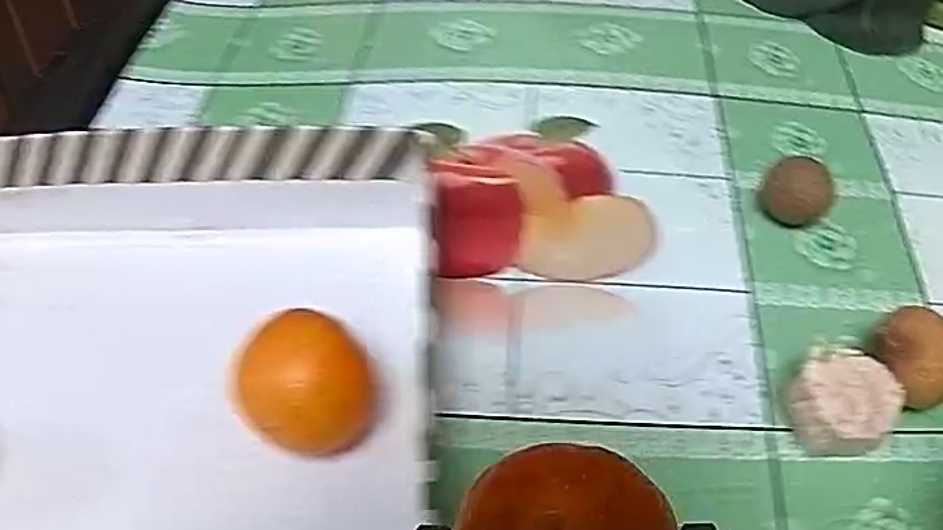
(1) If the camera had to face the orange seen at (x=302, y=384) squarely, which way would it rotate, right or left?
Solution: Left.
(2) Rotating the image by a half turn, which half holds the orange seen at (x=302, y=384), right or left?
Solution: Right.
